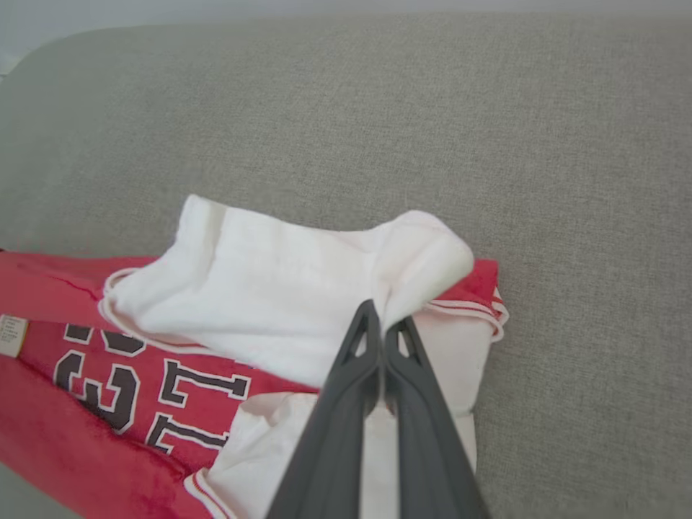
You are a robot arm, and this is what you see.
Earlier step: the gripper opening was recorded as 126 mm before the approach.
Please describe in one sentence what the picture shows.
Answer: A dark two-fingered gripper is positioned at the white part of a crumpled red and white garment with lettering, which lies on a grey surface.
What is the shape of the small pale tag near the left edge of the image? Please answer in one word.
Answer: Rectangular
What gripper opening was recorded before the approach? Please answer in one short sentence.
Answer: The recorded gripper opening was 126 mm.
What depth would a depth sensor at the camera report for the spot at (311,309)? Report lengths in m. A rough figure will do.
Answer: About 0.12 m from the camera.
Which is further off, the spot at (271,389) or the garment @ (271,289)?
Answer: It's the spot at (271,389).
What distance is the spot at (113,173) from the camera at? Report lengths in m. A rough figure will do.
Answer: Approximately 0.32 m.
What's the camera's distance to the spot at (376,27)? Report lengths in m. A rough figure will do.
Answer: 0.31 m.
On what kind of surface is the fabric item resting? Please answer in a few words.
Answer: A plain grey surface
